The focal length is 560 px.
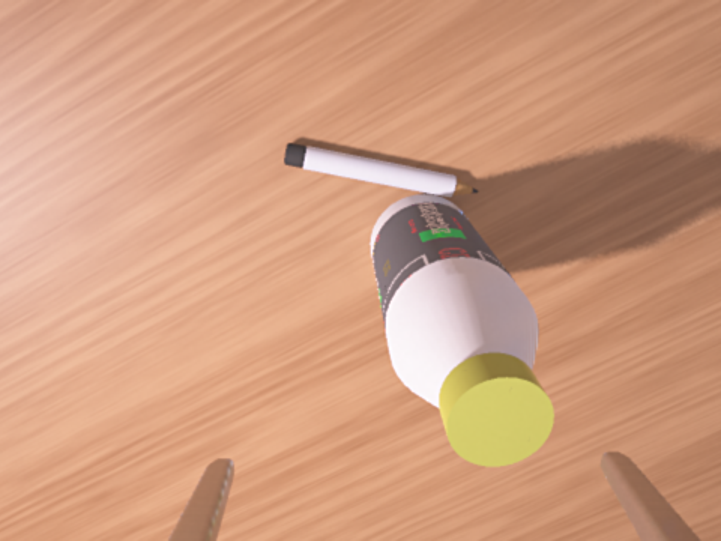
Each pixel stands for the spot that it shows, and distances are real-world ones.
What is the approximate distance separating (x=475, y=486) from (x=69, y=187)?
0.289m

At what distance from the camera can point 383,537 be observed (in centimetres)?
36.7

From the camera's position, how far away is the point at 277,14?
0.246 metres

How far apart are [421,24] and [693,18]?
0.411ft

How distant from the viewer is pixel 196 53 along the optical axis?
0.250m

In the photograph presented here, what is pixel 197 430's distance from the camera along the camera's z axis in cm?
32.8

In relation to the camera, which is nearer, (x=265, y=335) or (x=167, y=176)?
(x=167, y=176)

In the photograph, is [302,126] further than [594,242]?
No

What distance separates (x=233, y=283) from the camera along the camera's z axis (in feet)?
0.963

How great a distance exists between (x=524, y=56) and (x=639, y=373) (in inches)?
7.69

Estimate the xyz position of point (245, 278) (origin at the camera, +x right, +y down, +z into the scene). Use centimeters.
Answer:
(-6.0, 0.4, 29.3)

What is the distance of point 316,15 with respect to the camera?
0.810 feet

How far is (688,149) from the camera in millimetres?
278

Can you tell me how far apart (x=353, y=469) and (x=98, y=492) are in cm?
15.5

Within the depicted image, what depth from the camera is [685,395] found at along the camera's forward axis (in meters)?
0.336

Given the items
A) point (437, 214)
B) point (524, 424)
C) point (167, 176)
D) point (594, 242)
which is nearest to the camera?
point (524, 424)

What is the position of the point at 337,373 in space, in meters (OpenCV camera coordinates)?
(-0.013, 0.058, 0.318)
